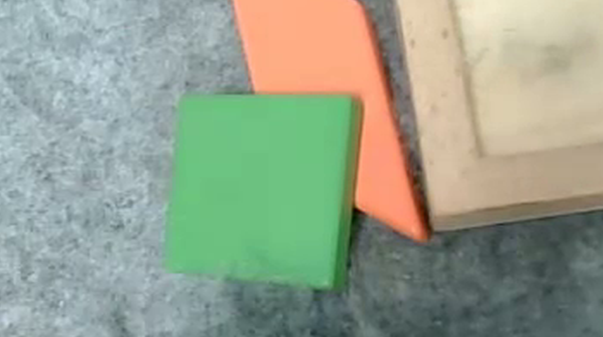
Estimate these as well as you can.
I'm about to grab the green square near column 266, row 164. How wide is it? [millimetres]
About 34 millimetres.
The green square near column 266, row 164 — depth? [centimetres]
About 14.4 centimetres.
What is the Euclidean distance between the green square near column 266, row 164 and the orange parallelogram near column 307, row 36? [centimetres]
About 3.0 centimetres.
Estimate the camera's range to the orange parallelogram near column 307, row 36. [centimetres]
About 15.4 centimetres.
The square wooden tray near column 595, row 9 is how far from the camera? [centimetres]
About 14.3 centimetres.
